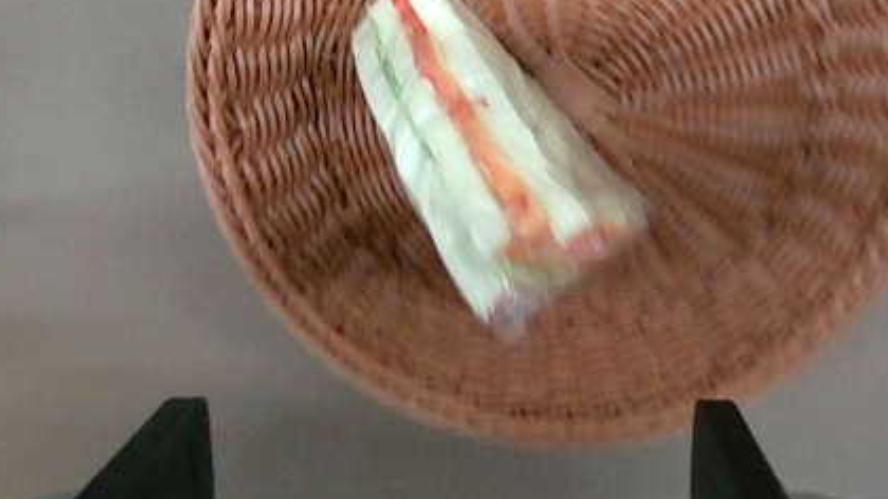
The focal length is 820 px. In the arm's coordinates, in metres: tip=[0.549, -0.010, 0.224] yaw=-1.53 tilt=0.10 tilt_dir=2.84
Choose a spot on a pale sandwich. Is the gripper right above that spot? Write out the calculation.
Pale sandwich: pixel (489, 149)
Spot straight below the gripper: (488, 239)
Gap right in the image ≈ -0.001 m
Gap up in the image ≈ 0.024 m
Image right, in the arm's axes = (cos(yaw), sin(yaw)) = (cos(-1.53), sin(-1.53)) = (0.041, -0.999)
Image up, in the arm's axes = (-sin(yaw), cos(yaw)) = (0.999, 0.041)
Move = gap right × image right + gap up × image up = -0.001 × (0.041, -0.999) + 0.024 × (0.999, 0.041) = (0.024, 0.002) m
New position = tip + move = (0.549, -0.010) + (0.024, 0.002) = (0.573, -0.008) m
Distance to move = √(0.024² + 0.002²) = 0.024 m
Lined up (within 0.02 m)? 0.024 ≥ 0.02, so no
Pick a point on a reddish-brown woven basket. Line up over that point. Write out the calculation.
Reddish-brown woven basket: pixel (798, 85)
Spot straight below the gripper: (488, 239)
Gap right in the image ≈ 0.126 m
Gap up in the image ≈ 0.028 m
Image right, in the arm's axes = (cos(yaw), sin(yaw)) = (cos(-1.53), sin(-1.53)) = (0.041, -0.999)
Image up, in the arm's axes = (-sin(yaw), cos(yaw)) = (0.999, 0.041)
Move = gap right × image right + gap up × image up = 0.126 × (0.041, -0.999) + 0.028 × (0.999, 0.041) = (0.033, -0.125) m
New position = tip + move = (0.549, -0.010) + (0.033, -0.125) = (0.582, -0.135) m
Distance to move = √(0.033² + (-0.125)²) = 0.129 m
Lined up to begin with (within 0.02 m)? 0.129 ≥ 0.02, so no
